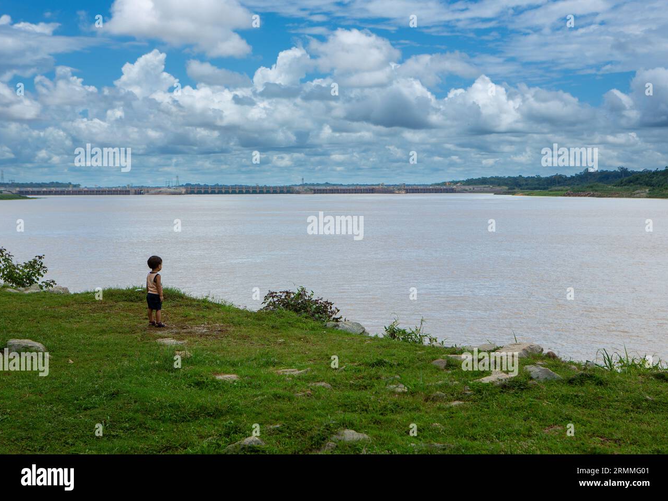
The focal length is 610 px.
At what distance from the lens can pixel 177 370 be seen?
11.6 meters

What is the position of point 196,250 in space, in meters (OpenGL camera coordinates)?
(-11.42, 0.02, -51.18)

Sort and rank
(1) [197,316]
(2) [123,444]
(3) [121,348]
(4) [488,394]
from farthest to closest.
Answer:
1. (1) [197,316]
2. (3) [121,348]
3. (4) [488,394]
4. (2) [123,444]

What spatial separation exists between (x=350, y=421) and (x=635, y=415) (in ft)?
14.4

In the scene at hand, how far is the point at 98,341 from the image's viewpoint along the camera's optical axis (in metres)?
13.9

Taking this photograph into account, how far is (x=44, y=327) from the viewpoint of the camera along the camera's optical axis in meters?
15.2

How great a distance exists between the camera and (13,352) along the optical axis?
40.6 feet

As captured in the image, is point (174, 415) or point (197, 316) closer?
point (174, 415)

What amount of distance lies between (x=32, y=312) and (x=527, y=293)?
22.4 metres

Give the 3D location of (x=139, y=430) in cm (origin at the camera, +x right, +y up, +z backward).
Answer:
(-277, -257, -877)

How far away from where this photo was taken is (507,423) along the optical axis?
29.5ft

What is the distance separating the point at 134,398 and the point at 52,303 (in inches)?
394

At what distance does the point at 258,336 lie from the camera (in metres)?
15.7

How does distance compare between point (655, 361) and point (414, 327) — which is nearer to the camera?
point (655, 361)

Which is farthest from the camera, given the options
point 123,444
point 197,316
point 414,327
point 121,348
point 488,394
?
point 414,327

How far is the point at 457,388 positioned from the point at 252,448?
4254mm

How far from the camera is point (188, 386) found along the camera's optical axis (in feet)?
35.4

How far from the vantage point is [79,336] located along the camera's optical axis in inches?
566

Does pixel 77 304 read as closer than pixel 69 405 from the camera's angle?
No

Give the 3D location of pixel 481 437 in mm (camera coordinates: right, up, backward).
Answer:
(2032, -2576, -8449)

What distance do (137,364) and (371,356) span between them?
4875mm

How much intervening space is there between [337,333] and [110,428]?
8.52 metres

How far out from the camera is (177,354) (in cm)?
1276
